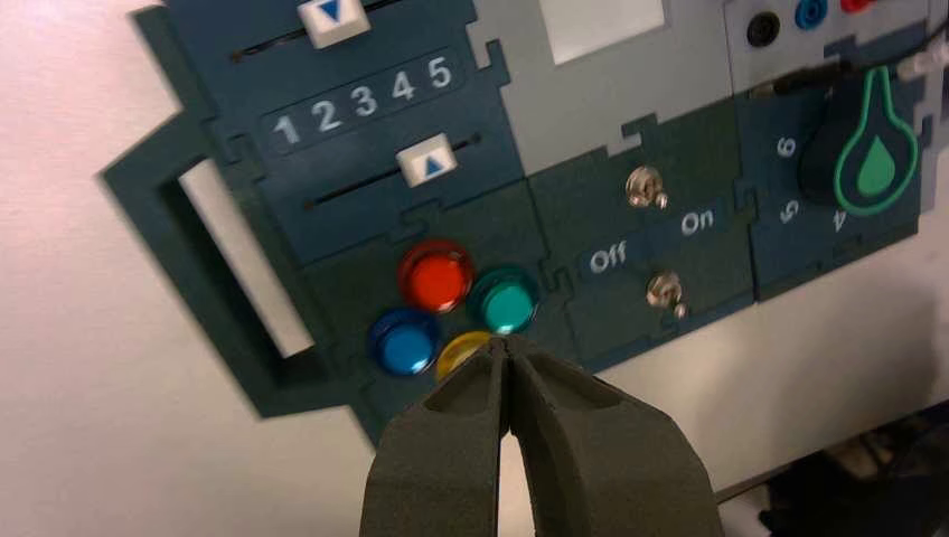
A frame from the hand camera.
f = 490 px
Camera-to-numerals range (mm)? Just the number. 177
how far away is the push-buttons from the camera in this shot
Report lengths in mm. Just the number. 197
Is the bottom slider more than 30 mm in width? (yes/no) No.
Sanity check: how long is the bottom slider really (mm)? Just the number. 20
